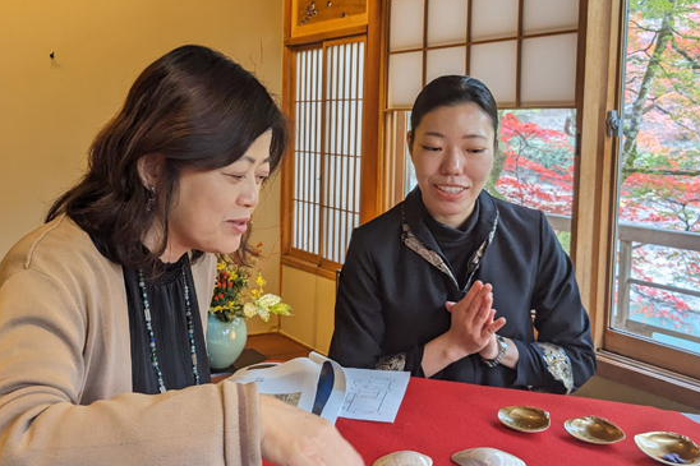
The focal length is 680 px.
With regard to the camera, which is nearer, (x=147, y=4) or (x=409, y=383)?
(x=409, y=383)

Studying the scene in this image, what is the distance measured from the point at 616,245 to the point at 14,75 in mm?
3232

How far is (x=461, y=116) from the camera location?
5.51ft

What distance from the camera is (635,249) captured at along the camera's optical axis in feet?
10.8

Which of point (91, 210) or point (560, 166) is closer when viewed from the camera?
point (91, 210)

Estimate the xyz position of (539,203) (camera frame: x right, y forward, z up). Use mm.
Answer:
(1029, 3829, 162)

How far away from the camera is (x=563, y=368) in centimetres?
166

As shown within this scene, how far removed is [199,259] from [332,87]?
130 inches

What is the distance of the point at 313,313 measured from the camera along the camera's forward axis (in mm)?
4627

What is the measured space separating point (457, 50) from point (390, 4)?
0.63 meters

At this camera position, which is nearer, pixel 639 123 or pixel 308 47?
pixel 639 123

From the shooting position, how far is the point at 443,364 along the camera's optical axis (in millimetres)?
1579

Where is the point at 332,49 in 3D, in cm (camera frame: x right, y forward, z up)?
(-12, 449, 121)

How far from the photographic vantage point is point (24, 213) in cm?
384

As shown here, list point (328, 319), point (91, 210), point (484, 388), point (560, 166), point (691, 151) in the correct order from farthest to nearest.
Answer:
point (328, 319), point (560, 166), point (691, 151), point (484, 388), point (91, 210)

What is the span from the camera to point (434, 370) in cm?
158

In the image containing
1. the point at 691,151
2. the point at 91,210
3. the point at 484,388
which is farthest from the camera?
the point at 691,151

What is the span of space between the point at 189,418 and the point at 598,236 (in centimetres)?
229

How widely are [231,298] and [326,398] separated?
1.79 metres

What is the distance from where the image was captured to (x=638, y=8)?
9.49 feet

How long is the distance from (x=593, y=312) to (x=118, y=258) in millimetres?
2159

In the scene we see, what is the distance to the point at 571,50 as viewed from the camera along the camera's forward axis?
9.20 ft

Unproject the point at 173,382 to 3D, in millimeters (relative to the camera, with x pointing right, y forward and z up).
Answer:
(-340, 1294, -287)
